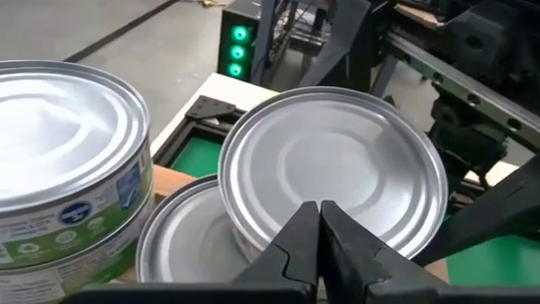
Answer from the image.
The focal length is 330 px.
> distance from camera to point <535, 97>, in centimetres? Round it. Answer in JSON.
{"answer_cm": 15}
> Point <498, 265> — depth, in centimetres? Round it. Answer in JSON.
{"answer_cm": 34}
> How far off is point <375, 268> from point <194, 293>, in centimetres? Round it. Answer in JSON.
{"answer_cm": 4}
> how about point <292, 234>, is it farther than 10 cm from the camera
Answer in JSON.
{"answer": false}
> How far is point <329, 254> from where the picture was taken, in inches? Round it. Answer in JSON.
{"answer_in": 3}
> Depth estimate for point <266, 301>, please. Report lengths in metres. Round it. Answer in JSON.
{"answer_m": 0.03}
